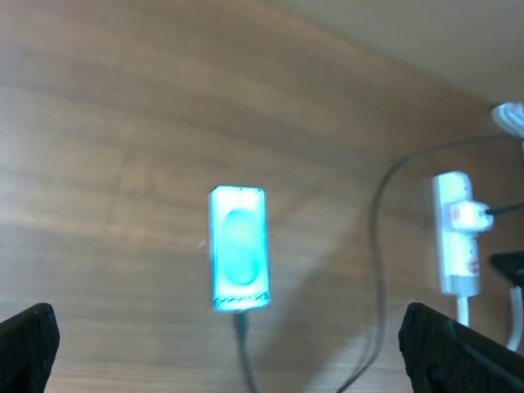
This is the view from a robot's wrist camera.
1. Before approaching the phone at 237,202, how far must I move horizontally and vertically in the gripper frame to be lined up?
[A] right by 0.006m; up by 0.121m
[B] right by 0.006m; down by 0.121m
[B]
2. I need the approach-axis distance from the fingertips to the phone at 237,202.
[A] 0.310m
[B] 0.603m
[A]
